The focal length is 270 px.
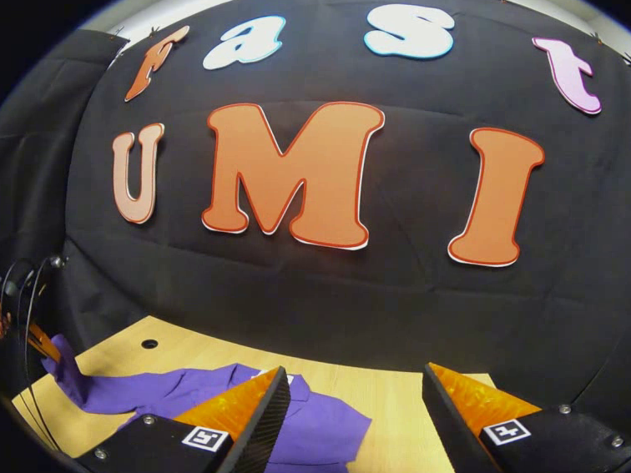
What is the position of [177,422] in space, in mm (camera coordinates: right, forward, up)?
(-58, 70, -79)

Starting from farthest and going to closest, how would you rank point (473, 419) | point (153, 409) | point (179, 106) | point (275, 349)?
point (275, 349)
point (179, 106)
point (153, 409)
point (473, 419)

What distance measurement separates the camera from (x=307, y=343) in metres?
0.63

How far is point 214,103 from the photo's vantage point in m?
0.48

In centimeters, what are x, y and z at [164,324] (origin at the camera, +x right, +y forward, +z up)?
(-51.2, 74.7, -31.4)

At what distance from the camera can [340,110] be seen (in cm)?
42.5

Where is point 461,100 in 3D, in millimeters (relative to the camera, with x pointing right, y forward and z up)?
(248, 372, 287)

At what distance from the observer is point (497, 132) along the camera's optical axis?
0.37 meters

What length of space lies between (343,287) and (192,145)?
479mm

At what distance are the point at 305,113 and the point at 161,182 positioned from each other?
38.5cm

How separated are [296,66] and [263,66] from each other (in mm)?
75

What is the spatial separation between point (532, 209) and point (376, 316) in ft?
1.37

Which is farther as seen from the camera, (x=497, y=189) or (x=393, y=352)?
(x=393, y=352)

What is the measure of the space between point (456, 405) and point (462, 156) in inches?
17.62

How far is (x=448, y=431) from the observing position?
7.5 cm

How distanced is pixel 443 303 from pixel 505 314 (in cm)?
16.4

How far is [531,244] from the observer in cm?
40.9

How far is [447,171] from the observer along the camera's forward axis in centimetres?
41.5

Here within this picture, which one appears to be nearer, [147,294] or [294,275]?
[294,275]

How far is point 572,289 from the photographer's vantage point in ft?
1.30

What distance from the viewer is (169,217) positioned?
591mm

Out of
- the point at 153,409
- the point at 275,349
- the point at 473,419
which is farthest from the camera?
the point at 275,349

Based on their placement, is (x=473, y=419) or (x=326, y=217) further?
(x=326, y=217)
